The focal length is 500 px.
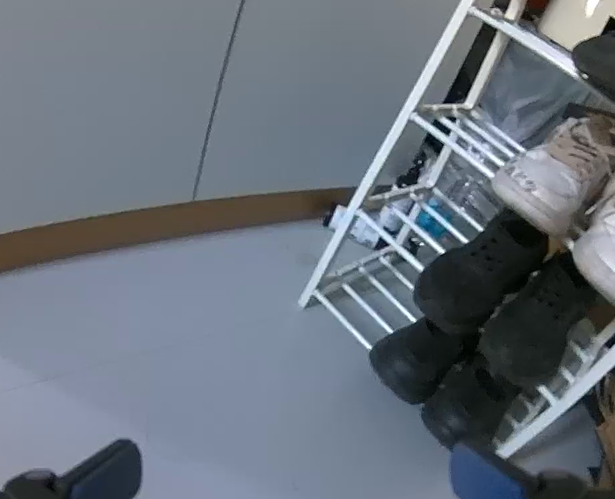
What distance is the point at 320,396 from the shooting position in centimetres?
70.5

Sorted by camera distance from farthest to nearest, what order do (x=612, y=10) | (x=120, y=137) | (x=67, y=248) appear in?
(x=612, y=10)
(x=67, y=248)
(x=120, y=137)

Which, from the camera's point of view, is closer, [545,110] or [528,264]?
[528,264]

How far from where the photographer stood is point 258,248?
913 millimetres

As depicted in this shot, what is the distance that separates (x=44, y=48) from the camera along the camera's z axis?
509 mm

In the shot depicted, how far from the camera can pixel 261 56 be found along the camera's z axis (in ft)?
2.290

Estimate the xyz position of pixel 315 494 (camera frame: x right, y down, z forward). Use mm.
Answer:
(12, 315, 580)

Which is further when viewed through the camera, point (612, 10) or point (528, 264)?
point (612, 10)

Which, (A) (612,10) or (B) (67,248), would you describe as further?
(A) (612,10)

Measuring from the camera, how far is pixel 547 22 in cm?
98.2

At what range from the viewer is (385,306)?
89.4 cm

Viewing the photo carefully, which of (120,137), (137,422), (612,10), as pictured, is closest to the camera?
(137,422)

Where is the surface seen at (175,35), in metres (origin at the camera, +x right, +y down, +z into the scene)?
(-0.172, -0.293, 0.601)

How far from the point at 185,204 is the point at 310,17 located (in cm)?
37.1

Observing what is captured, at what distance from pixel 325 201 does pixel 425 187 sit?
0.730 ft

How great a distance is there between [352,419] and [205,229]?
1.415ft

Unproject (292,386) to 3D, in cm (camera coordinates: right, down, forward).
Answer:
(-2.1, 20.0, 70.1)

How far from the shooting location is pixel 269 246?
3.046ft

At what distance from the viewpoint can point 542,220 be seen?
0.497 m

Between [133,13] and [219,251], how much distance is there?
1.490 ft

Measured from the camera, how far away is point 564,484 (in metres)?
0.085

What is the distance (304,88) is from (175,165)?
24.2 centimetres

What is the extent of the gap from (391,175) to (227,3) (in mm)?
566
